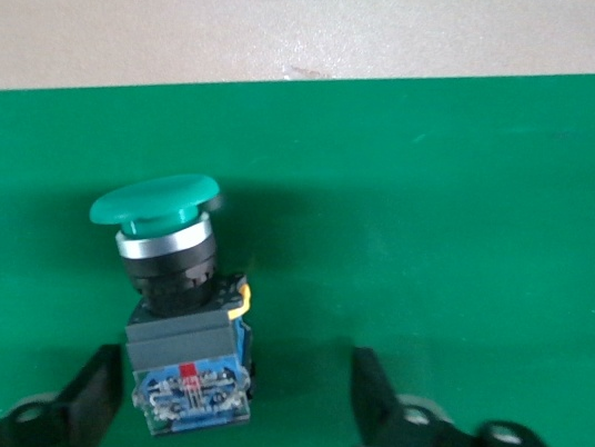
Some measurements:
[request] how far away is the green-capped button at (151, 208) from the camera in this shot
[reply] 0.119 m
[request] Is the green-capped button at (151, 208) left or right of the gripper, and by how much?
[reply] left by 0.022 m
